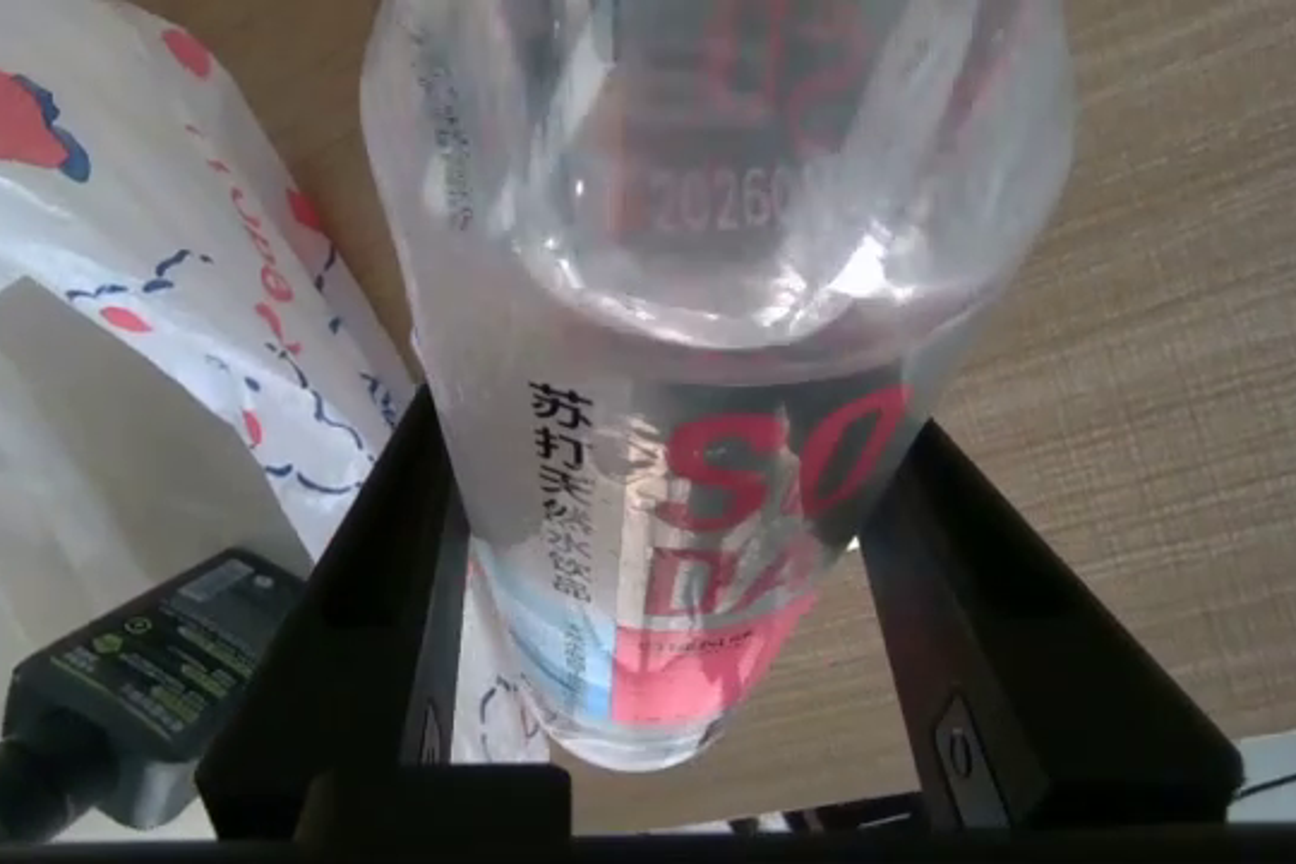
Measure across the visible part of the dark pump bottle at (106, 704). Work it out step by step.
Physical size ≈ 6.6 cm
Opposite edges: (69, 637), (169, 818)
Size in pixels = √((169 - 69)² + (818 - 637)²) = 207 px
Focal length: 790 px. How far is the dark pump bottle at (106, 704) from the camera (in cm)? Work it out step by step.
Depth = focal length · physical size / size in pixels = 790 · 6.6 / 207 = 25.2 cm
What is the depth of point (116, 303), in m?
0.17
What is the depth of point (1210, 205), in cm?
20.8
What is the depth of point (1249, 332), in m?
0.21
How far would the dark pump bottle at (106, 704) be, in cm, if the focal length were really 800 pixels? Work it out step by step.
Depth = focal length · physical size / size in pixels = 800 · 6.6 / 207 = 25.5 cm
